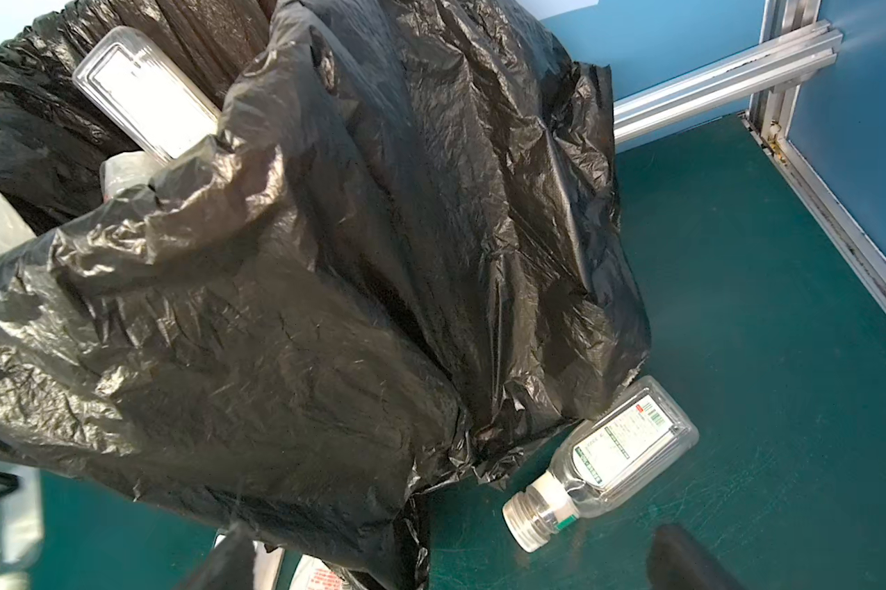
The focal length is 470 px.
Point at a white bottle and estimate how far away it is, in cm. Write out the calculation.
Location: (622, 449)
Opposite edges: (512, 535), (675, 405)
Apparent size = sqrt((675 - 512)^2 + (535 - 405)^2) = 208 px
Physical size ≈ 16.0 cm
Distance from the camera = focal length * physical size / apparent size = 470 * 16.0 / 208 = 36.2 cm
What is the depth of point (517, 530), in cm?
37.9
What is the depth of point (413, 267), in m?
0.249
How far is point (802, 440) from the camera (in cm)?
36.8
